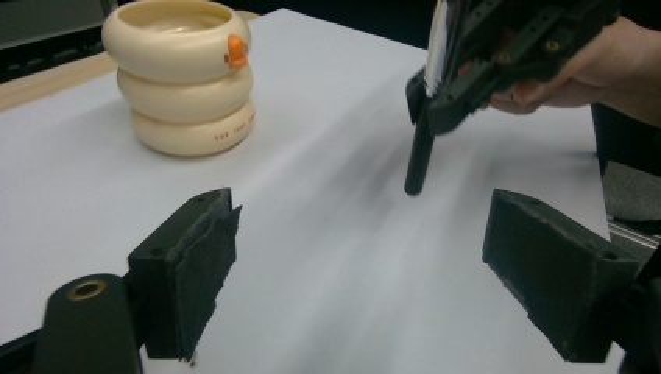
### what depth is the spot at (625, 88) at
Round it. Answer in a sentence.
The depth is 24 cm.

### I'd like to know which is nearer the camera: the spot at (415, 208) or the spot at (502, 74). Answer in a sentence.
The nearer one is the spot at (502, 74).

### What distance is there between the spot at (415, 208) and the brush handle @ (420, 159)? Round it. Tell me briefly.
Somewhere around 8 cm.

